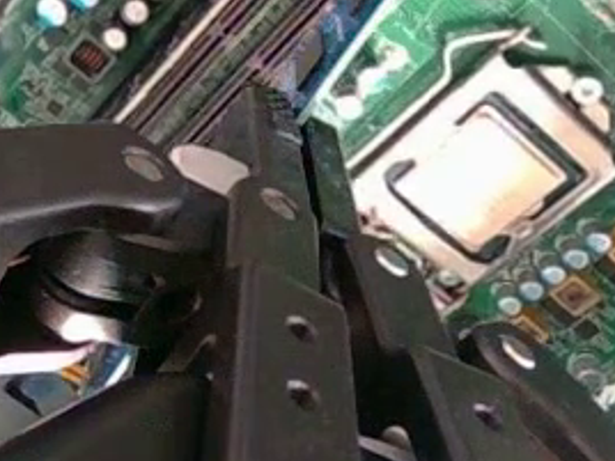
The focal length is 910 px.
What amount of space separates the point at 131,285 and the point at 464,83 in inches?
5.28

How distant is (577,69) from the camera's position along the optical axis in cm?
22.7

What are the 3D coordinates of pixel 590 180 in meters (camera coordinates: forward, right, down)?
(0.238, 0.071, -0.013)

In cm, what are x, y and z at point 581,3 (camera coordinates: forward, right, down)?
(22.0, 6.4, -5.3)

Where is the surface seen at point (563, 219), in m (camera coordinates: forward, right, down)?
(0.248, 0.067, -0.003)

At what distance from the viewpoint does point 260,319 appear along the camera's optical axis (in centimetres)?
9.5

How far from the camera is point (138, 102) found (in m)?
0.21

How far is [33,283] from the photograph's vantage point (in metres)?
0.11

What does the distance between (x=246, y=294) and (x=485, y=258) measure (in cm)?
16.4

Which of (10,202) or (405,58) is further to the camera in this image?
(405,58)

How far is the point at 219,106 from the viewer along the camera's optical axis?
0.23 meters

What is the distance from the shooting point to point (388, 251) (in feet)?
0.45

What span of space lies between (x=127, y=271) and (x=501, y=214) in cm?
15.0

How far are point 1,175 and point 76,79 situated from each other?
0.14 meters

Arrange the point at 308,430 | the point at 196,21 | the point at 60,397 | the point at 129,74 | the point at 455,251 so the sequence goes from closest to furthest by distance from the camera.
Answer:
1. the point at 308,430
2. the point at 196,21
3. the point at 129,74
4. the point at 455,251
5. the point at 60,397

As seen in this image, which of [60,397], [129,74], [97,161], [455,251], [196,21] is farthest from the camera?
[60,397]

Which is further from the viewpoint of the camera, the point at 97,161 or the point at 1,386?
the point at 1,386

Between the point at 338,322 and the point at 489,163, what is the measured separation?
144mm

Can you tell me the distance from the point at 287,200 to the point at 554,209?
5.18 inches

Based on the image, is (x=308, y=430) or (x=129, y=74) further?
(x=129, y=74)

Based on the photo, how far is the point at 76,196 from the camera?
4.08 inches

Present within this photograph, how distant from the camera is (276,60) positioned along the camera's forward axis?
8.77 inches

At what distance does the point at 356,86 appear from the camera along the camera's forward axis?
23.0cm
